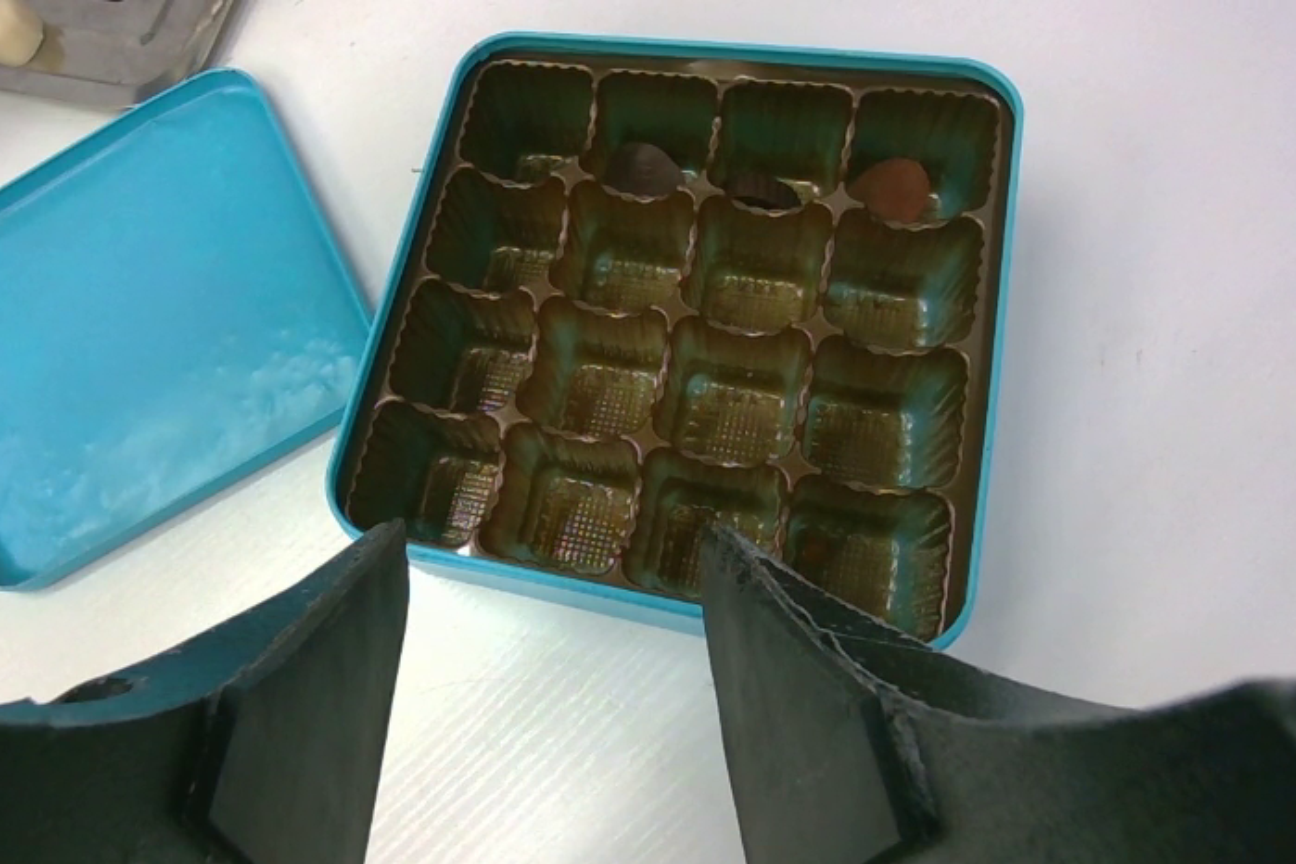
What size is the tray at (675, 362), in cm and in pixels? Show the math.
Physical size ≈ 18.1 cm
Edges: (387, 296), (998, 356)
Apparent size = sqrt((998 - 387)^2 + (356 - 296)^2) = 614 px
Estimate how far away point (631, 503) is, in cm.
25.8
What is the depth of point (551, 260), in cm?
29.7
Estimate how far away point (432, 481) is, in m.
0.28
